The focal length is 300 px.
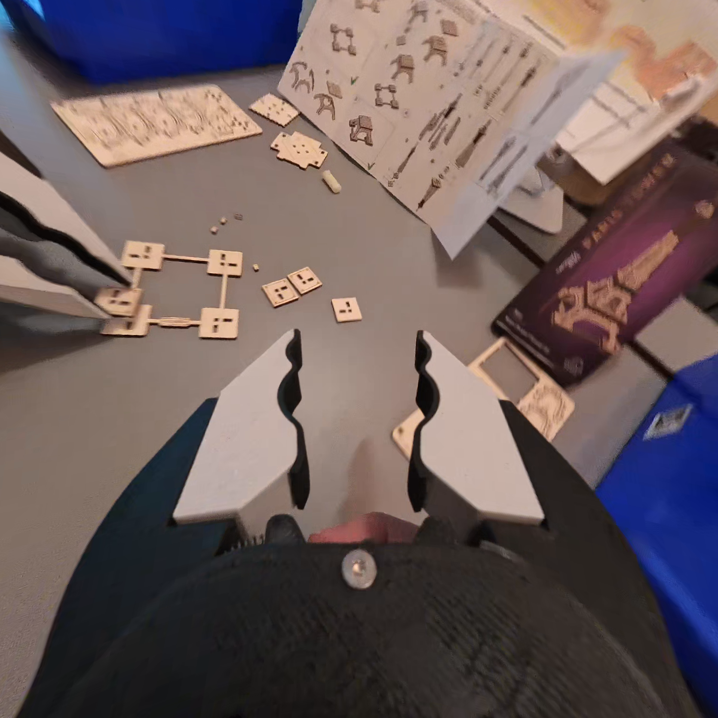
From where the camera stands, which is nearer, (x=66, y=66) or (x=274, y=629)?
(x=274, y=629)

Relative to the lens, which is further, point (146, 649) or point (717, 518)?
point (717, 518)

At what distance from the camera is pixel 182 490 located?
0.214ft

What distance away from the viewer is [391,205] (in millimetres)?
346

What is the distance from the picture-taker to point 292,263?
272mm

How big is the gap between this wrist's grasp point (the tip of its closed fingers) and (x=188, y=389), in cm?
12.9

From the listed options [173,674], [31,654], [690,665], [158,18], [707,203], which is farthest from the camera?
[158,18]

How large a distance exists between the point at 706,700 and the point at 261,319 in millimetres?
389

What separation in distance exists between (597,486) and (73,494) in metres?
0.366

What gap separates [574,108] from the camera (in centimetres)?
21.7

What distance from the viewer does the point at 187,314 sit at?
8.84 inches

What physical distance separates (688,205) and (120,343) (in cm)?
43.2

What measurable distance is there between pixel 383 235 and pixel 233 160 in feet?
0.562

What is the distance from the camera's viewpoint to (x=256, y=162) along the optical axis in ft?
1.045

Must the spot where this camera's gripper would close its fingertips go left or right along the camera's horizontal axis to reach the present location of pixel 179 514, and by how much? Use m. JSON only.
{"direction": "left", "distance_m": 0.036}

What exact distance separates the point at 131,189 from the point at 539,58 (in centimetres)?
37.3

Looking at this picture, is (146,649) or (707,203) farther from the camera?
(707,203)

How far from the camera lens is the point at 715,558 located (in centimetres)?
16.6

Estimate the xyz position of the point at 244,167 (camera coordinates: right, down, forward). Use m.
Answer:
(-0.119, -0.197, 0.311)

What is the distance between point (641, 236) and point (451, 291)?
152mm

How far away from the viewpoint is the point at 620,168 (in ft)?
0.837

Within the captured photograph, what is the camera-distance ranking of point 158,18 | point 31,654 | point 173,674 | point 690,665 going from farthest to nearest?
point 158,18 > point 690,665 > point 31,654 > point 173,674

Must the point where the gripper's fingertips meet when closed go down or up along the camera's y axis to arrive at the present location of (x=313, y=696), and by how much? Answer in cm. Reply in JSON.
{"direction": "down", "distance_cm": 5.7}

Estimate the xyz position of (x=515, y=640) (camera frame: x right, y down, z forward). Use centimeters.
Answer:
(2.2, 4.0, 4.2)

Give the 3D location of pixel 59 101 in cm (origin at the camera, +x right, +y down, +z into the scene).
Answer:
(-28.4, -24.4, 28.5)

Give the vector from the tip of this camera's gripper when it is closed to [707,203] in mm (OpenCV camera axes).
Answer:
(266, -105, 77)

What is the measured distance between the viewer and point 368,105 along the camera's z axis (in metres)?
0.341
